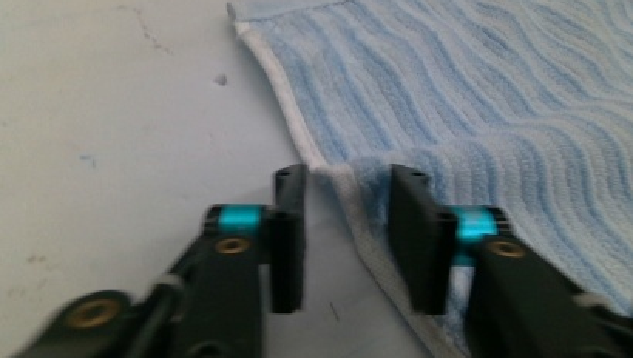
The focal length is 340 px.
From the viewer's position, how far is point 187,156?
0.12 meters

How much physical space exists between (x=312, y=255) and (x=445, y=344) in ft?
0.15

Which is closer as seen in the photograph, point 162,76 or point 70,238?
point 70,238

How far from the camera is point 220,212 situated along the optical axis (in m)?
0.07

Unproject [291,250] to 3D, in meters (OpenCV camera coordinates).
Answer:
(-0.005, 0.015, 0.072)

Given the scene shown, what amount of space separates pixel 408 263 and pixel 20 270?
108 mm

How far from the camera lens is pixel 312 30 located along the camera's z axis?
162mm

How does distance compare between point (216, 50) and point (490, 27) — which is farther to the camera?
point (490, 27)

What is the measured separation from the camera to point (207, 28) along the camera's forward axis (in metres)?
0.16

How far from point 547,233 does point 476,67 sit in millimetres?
93

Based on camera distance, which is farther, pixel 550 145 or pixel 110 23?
pixel 110 23

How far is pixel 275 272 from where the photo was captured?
74 millimetres

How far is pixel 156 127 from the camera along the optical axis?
127 millimetres

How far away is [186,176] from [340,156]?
0.179 feet

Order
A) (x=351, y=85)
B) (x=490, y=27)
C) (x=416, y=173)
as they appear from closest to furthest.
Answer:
1. (x=416, y=173)
2. (x=351, y=85)
3. (x=490, y=27)

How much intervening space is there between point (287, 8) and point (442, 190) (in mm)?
124

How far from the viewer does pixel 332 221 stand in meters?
0.10

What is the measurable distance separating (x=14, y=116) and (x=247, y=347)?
5.33 inches

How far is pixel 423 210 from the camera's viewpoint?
75 millimetres

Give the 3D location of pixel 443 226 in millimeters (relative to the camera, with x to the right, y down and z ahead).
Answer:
(27, 10, 71)

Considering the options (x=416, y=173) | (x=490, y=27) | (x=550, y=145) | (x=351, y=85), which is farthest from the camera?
(x=490, y=27)

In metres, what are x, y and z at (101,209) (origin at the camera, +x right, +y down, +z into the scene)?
(-0.070, 0.010, 0.107)

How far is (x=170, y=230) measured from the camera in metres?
0.11
